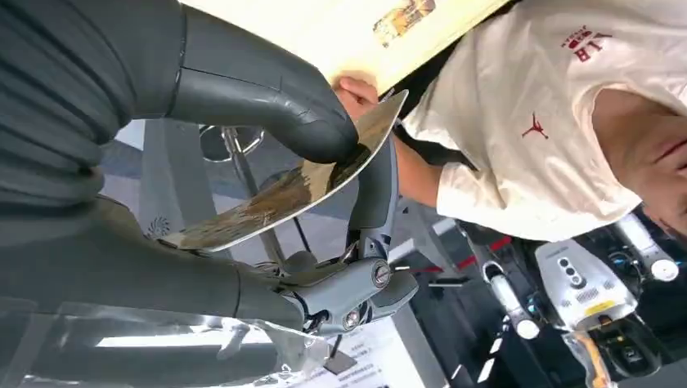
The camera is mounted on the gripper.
the surface at 616,313 camera depth (m) ... 1.4
the surface at 603,252 → the surface at 217,172 length (m) ... 1.9
proximity winner the surface at 217,172 vs the surface at 585,247 ... surface at 585,247
the surface at 631,313 camera range (m) ... 1.5
the surface at 623,323 depth estimate (m) ... 1.4
distance camera to the surface at 639,265 (m) ... 1.5
Distance (the surface at 616,313, the surface at 585,247) (m) ... 0.3
the surface at 603,252 z-depth (m) ... 1.5
